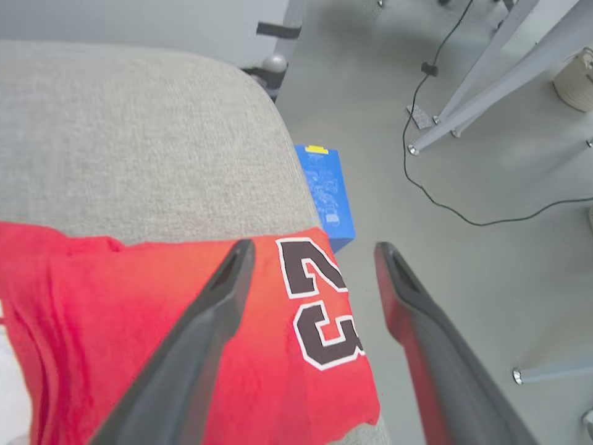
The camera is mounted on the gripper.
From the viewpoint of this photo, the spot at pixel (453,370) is 2.4 inches away.
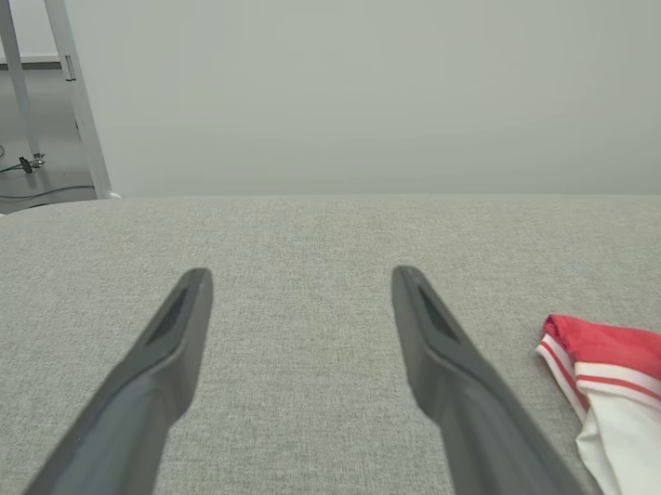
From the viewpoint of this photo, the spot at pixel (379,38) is 23.2 inches away.
